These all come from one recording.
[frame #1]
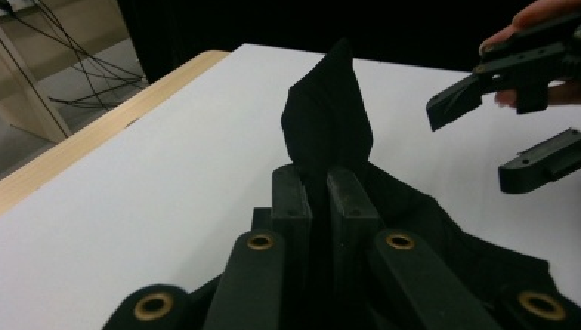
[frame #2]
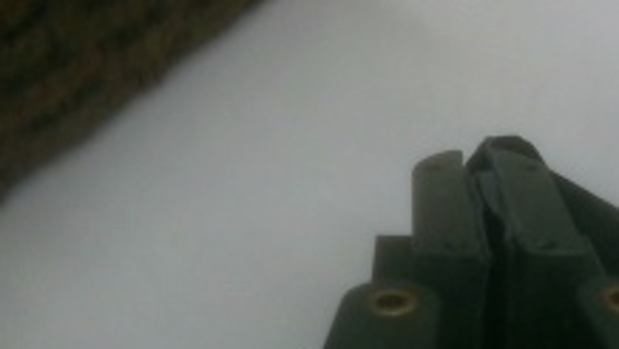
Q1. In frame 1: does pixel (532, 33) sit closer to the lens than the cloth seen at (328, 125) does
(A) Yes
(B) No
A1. (B) No

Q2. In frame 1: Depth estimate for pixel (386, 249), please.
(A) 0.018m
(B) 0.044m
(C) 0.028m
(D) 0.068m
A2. (D) 0.068m

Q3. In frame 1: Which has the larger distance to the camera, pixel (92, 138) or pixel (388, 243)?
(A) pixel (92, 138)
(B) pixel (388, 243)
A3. (A) pixel (92, 138)

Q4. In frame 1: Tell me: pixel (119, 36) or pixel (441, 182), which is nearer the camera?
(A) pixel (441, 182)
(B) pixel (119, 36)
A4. (A) pixel (441, 182)

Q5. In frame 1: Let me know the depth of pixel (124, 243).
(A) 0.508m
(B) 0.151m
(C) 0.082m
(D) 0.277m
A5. (D) 0.277m

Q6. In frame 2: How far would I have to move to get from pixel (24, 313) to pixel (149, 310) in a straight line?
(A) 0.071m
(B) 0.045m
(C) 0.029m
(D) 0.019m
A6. (C) 0.029m

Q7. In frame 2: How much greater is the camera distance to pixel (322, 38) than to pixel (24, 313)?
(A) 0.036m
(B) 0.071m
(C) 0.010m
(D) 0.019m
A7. (A) 0.036m

